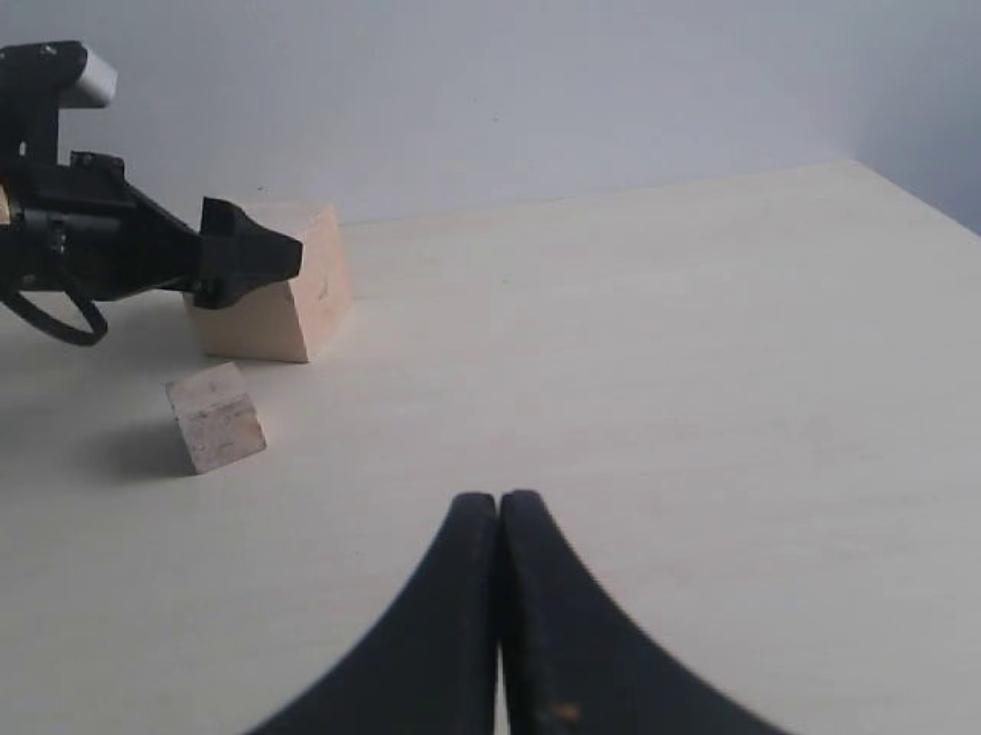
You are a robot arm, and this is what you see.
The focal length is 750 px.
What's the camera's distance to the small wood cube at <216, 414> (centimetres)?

39.0 cm or so.

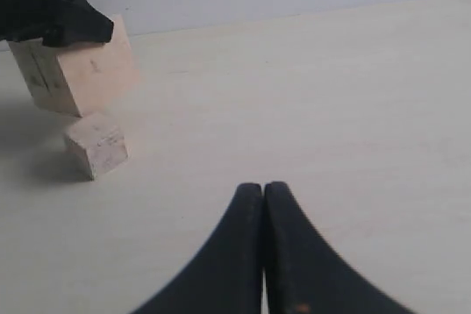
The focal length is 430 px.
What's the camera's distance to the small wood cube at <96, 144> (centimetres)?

38.0 cm or so.

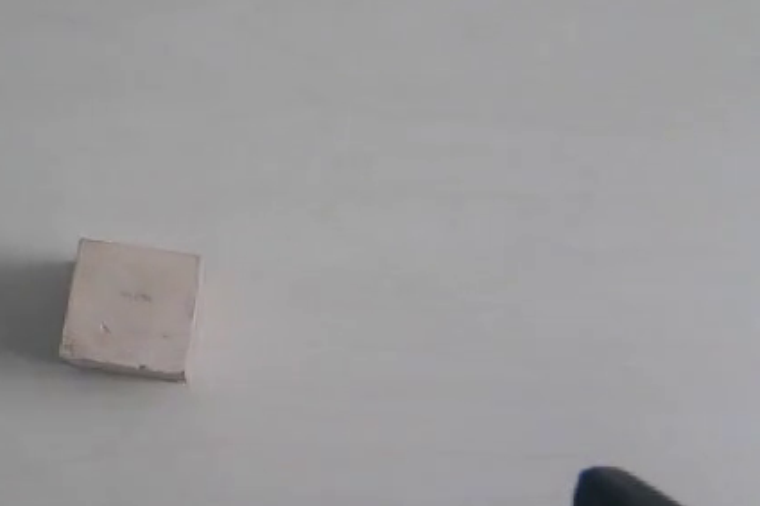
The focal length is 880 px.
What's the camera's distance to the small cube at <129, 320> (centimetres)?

28.0 cm or so.

